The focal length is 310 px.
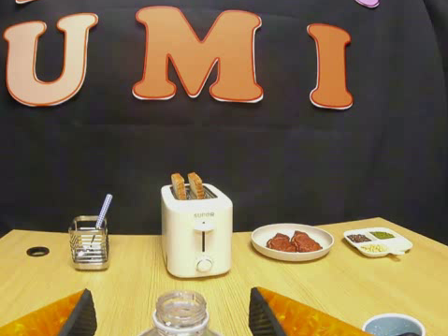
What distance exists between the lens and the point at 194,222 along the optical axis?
0.507 m

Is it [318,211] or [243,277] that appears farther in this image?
[318,211]

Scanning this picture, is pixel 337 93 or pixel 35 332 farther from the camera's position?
pixel 337 93

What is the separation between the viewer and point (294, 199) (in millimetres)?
878

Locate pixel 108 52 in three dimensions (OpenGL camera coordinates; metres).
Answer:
(-0.292, 0.351, -0.715)

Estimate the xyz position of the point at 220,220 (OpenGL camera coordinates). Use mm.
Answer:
(-5, -103, -521)

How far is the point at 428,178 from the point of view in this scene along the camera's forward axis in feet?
3.313

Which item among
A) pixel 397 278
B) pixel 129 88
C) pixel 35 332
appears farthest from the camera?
pixel 129 88

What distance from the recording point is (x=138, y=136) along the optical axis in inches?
29.71

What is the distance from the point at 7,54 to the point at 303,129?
89.0 cm

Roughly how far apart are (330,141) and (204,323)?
2.752 feet

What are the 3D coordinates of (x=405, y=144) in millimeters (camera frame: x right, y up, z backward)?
(668, 94, -977)

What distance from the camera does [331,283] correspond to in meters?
0.500

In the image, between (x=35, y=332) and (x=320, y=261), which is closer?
(x=35, y=332)

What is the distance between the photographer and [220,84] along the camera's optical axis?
30.99 inches

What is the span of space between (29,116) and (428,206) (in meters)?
1.425

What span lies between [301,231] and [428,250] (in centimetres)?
35.1

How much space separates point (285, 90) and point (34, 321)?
2.790ft

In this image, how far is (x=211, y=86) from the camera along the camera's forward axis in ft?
2.566

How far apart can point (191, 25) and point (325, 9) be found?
1.558 ft

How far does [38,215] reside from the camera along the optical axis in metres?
0.725

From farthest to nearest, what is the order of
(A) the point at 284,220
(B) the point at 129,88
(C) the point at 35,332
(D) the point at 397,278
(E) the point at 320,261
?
(A) the point at 284,220 > (B) the point at 129,88 > (E) the point at 320,261 > (D) the point at 397,278 > (C) the point at 35,332

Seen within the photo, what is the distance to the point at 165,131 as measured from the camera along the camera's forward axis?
0.768m
